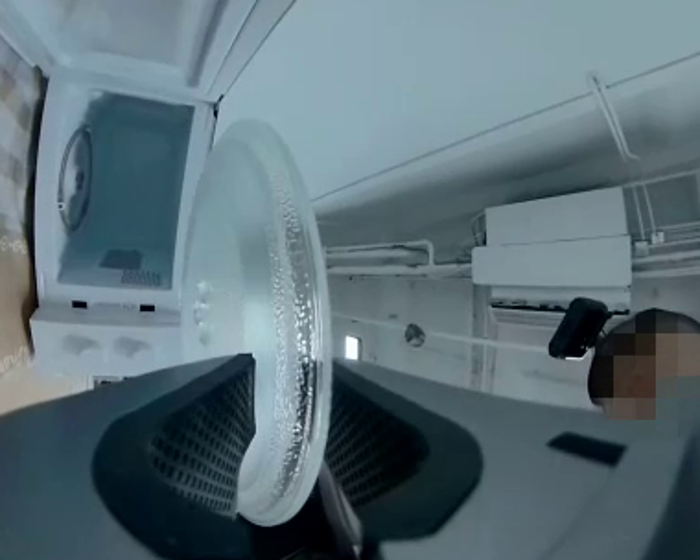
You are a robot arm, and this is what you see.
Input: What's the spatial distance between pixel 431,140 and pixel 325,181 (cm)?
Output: roughly 79.4 centimeters
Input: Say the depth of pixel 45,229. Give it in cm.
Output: Estimated at 22.3 centimeters.
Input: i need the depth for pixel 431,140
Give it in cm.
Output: Around 118.6 centimeters.
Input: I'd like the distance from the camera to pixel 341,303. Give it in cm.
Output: 424.3 centimeters.
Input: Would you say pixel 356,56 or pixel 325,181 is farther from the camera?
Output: Looks like pixel 325,181.
